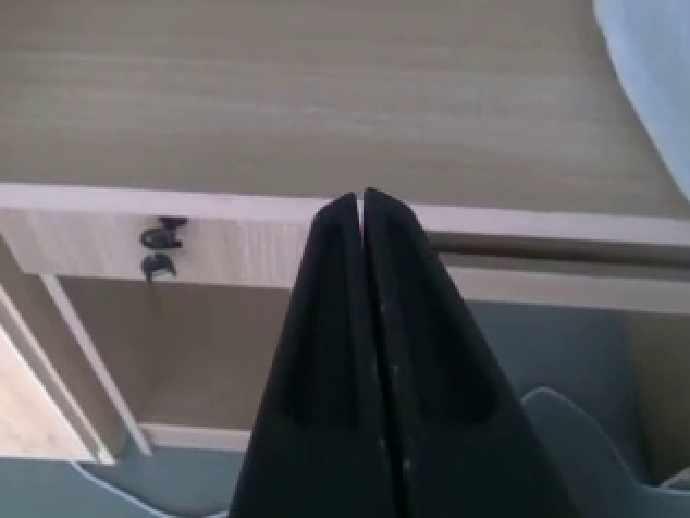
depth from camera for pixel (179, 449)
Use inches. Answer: 42.0
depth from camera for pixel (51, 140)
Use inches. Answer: 18.9
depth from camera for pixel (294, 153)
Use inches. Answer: 19.3
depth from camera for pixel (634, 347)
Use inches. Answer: 46.2
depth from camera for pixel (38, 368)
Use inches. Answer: 28.4
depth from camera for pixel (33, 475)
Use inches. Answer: 40.6
